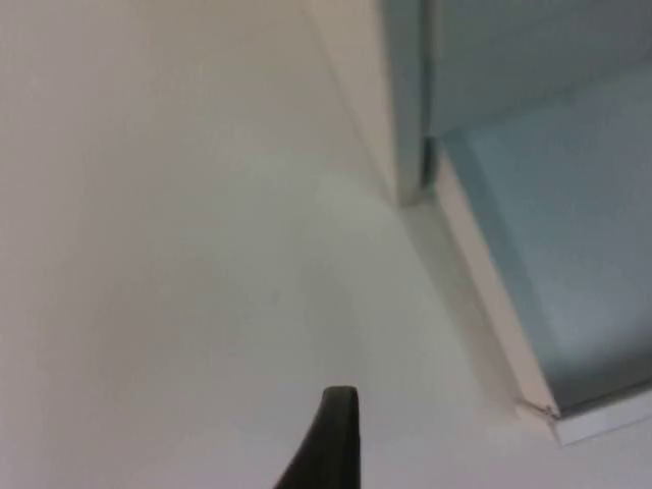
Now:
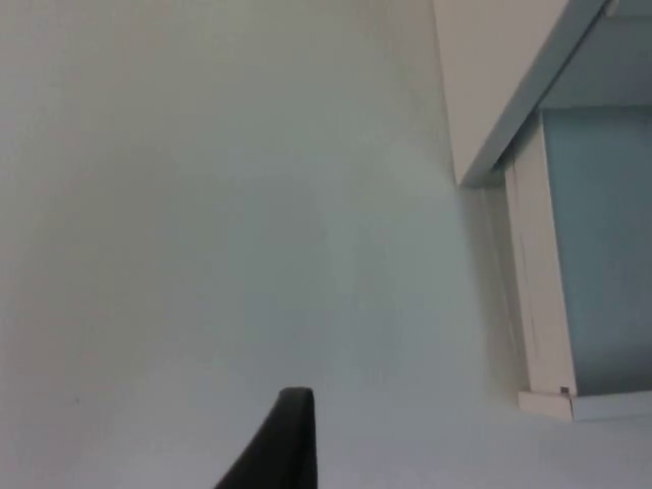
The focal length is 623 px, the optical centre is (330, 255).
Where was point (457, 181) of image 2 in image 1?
[394, 204]
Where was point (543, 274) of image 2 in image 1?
[498, 286]
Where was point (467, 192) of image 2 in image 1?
[408, 209]
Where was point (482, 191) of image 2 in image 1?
[423, 205]
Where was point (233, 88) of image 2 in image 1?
[149, 173]
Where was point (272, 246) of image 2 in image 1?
[229, 325]
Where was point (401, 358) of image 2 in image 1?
[386, 403]
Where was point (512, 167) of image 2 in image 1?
[441, 179]
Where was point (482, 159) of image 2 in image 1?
[406, 183]
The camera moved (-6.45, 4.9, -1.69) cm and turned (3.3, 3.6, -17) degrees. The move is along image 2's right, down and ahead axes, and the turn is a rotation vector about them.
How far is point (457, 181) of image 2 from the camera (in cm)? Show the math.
Same point in image 1: (394, 204)
Lens distortion: small
With the camera's turn undone = (394, 204) rotated by (-3.3, -3.6, 17) degrees = (362, 255)
Disparity in x = 362 - 457 = -95 px
Pixels from centre = 362 - 330 = 32 px
Depth = (focal length × move right - pixels from centre × move ahead) / disparity = (623 × (-6.45) - 32 × (-1.69)) / (-95) = (-4018.35 - (-54.08)) / (-95) = -3964.27 / (-95) = 41.7 cm
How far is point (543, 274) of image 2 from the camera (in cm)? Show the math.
Same point in image 1: (498, 286)
Lens distortion: small
With the camera's turn undone = (498, 286) rotated by (-3.3, -3.6, 17) degrees = (437, 363)
Disparity in x = 437 - 543 = -106 px
Pixels from centre = 437 - 330 = 107 px
Depth = (focal length × move right - pixels from centre × move ahead) / disparity = (623 × (-6.45) - 107 × (-1.69)) / (-106) = (-4018.35 - (-180.83)) / (-106) = -3837.52 / (-106) = 36.2 cm
